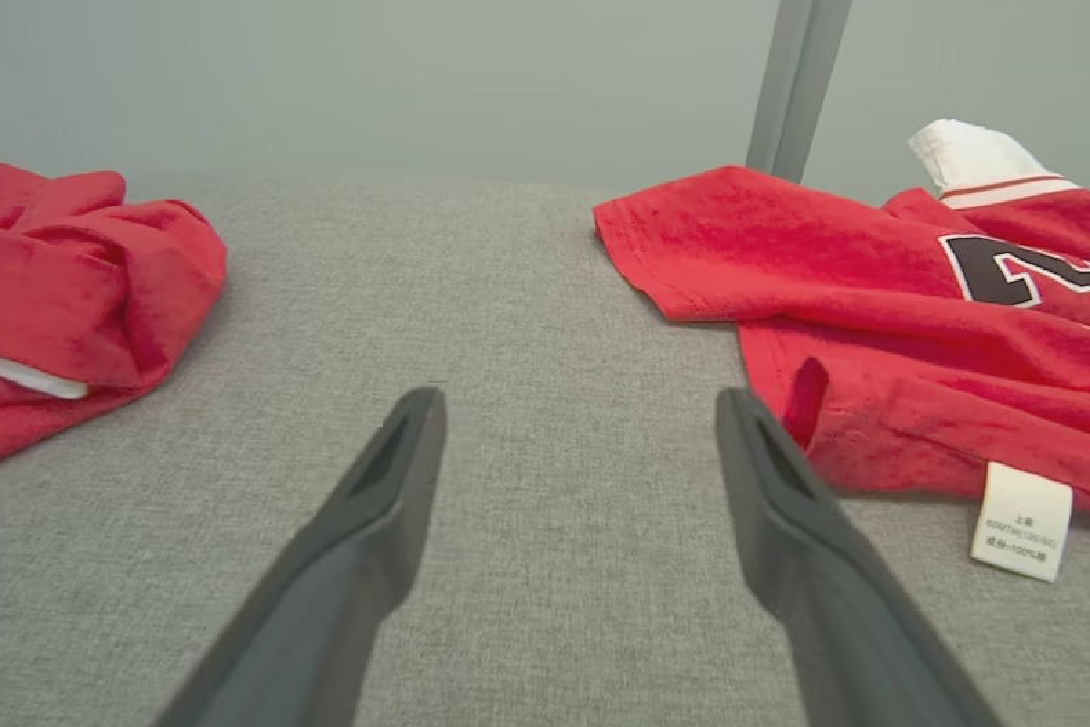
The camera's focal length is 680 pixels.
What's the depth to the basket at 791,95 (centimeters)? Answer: I don't see the basket anywhere in the frame.
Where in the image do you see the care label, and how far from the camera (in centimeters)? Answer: 1021,523, 20cm
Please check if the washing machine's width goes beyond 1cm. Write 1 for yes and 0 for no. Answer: I can't tell, because I don't see any washing machine.
